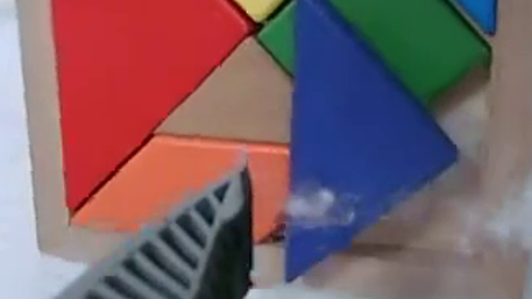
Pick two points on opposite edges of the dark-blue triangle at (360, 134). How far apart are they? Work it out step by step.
True size ~ 3.4 cm
Edges: (290, 131), (451, 140)
Size in pixels = sqrt((451 - 290)**2 + (140 - 131)**2) = 161 px
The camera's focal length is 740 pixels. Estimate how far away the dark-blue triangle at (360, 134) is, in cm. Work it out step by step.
Distance from the camera = focal length * true size / size in pixels = 740 * 3.4 / 161 = 15.6 cm
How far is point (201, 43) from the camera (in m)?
0.169
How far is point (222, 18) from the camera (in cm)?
16.6
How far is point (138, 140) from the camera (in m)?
0.178
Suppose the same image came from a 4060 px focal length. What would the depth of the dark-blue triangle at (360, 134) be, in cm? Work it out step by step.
Distance from the camera = focal length * true size / size in pixels = 4060 * 3.4 / 161 = 85.7 cm
